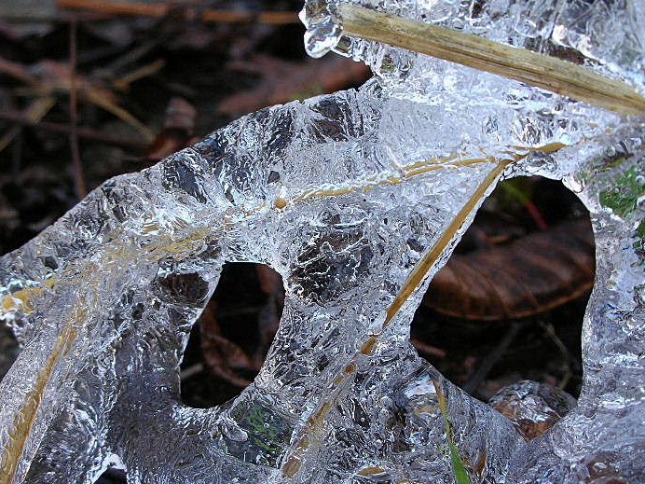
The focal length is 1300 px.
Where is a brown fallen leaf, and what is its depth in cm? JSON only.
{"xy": [516, 276], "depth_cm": 35.2}
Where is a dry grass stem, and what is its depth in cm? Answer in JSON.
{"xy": [496, 58], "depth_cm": 26.3}
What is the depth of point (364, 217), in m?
0.28
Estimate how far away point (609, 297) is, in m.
0.27
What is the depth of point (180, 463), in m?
0.29
